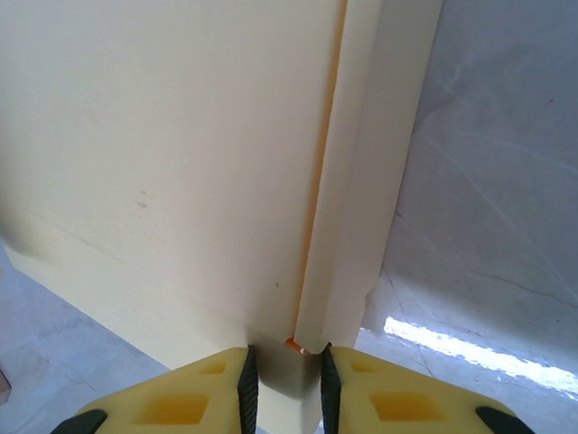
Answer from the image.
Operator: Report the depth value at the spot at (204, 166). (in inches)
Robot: Around 3.3in.
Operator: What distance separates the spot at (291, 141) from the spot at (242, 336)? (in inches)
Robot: Around 1.9in.
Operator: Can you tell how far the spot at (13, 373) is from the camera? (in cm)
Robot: Around 29.7cm.
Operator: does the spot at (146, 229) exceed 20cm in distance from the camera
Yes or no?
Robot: No.
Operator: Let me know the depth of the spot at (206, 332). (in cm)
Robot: Around 10.1cm.
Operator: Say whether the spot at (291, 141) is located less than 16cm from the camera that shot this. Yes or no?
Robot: Yes.
